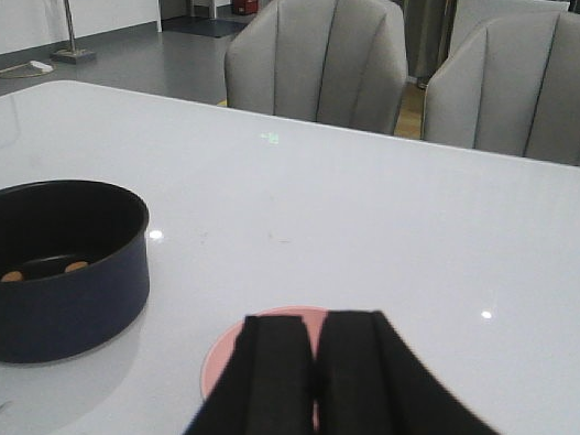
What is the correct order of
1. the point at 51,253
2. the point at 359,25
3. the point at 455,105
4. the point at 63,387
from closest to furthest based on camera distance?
the point at 63,387
the point at 51,253
the point at 455,105
the point at 359,25

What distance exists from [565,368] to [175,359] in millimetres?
326

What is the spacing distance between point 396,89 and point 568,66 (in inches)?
13.28

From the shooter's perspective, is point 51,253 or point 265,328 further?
point 51,253

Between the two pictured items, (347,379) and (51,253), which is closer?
(347,379)

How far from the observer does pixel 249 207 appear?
0.689 m

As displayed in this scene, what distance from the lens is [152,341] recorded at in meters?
0.474

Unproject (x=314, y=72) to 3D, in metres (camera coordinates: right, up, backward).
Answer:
(0.057, 0.341, -1.260)

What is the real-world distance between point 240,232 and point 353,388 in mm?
544

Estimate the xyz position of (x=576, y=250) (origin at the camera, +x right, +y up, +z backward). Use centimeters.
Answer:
(32.5, -3.7, -60.6)

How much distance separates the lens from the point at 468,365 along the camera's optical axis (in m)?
0.452

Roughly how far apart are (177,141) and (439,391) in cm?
83.8

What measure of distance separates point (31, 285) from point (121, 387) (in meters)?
0.104

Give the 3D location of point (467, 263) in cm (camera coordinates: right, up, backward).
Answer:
(19.2, -5.0, -58.1)

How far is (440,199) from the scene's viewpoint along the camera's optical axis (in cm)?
71.0

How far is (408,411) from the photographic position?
79 mm

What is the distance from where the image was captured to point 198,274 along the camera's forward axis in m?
0.558

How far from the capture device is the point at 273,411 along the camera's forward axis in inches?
3.26

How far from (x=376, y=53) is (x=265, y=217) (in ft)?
2.133

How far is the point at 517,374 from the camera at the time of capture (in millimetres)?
443

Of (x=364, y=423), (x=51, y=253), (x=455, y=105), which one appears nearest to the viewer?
(x=364, y=423)

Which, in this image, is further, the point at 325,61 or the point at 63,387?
the point at 325,61

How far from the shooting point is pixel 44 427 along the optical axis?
0.400 metres
